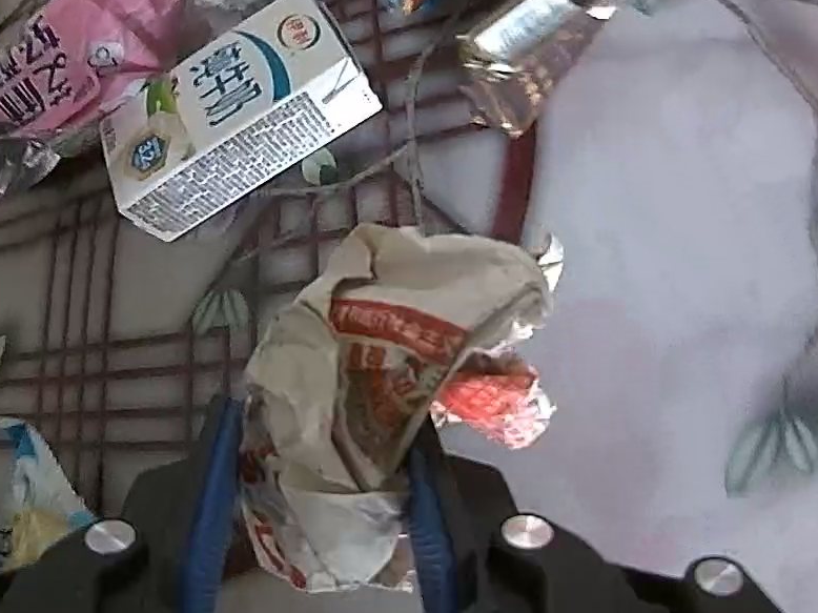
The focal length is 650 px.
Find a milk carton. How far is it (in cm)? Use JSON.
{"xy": [240, 115], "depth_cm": 24.0}
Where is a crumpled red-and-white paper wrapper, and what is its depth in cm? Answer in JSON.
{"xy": [397, 367], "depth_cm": 9.9}
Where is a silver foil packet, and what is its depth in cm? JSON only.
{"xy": [545, 41], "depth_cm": 19.5}
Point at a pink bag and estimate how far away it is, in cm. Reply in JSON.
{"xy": [82, 52], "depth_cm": 25.0}
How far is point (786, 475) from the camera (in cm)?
15.1
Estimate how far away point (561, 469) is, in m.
0.185
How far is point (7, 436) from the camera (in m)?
0.289
